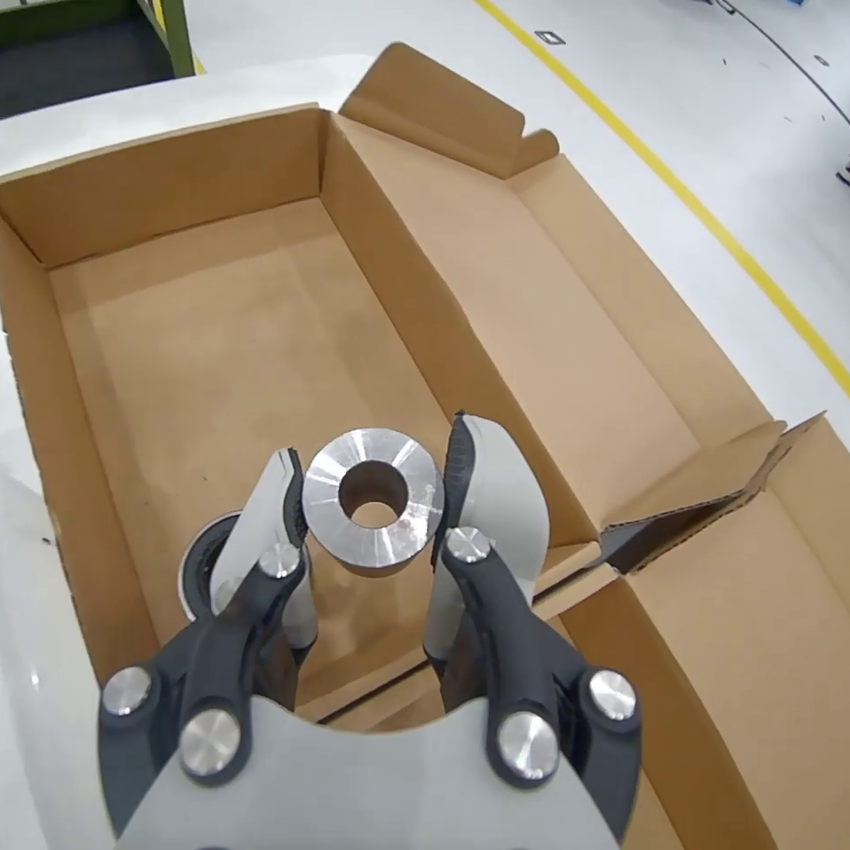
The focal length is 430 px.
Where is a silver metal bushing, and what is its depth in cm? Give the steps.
Location: (365, 467)
Edge pixels: (323, 448), (423, 547)
Size in pixels = √((423 - 323)² + (547 - 448)²) = 141 px
Real size ≈ 3.8 cm
Distance = focal length × real size / size in pixels = 430 × 3.8 / 141 = 11.6 cm
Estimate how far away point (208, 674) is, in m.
0.067
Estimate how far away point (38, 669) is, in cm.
20.6
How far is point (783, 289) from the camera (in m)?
1.330
